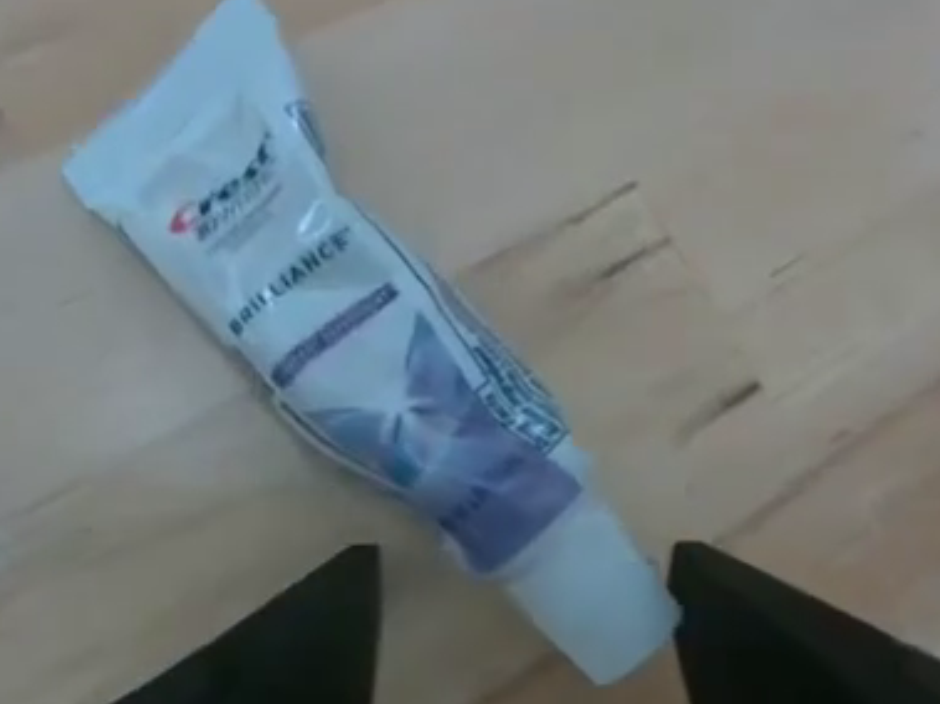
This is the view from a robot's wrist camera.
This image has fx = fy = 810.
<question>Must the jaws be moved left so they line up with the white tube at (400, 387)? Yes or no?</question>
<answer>yes</answer>
